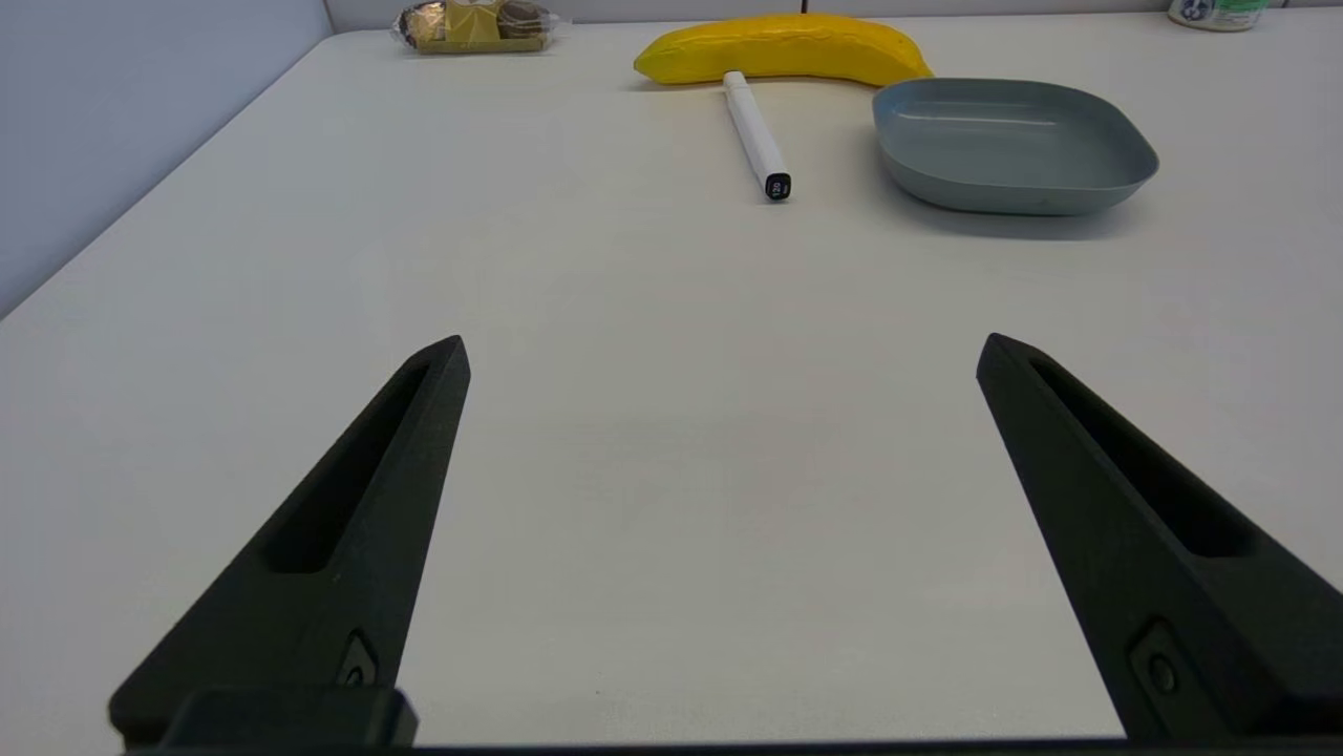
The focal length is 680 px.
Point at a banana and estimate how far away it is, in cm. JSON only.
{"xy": [794, 43], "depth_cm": 45.8}
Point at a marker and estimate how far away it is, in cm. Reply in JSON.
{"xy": [762, 150], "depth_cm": 37.1}
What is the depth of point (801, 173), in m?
0.380
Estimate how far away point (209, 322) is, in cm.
29.8
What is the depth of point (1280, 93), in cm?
44.5
